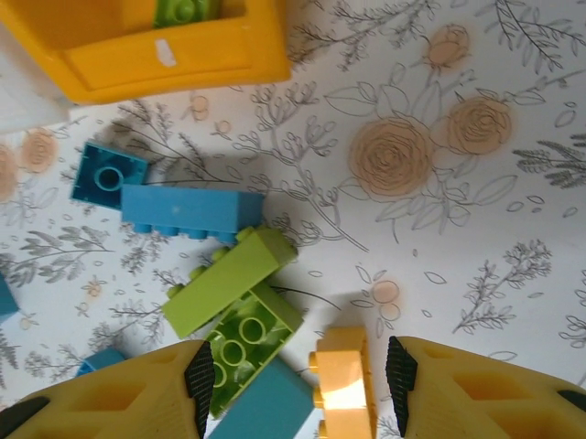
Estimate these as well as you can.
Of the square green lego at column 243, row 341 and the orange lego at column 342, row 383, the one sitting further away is the square green lego.
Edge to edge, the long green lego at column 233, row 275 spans 20mm.
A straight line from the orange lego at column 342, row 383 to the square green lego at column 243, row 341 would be 53mm long.
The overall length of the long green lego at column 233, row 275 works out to 69mm.
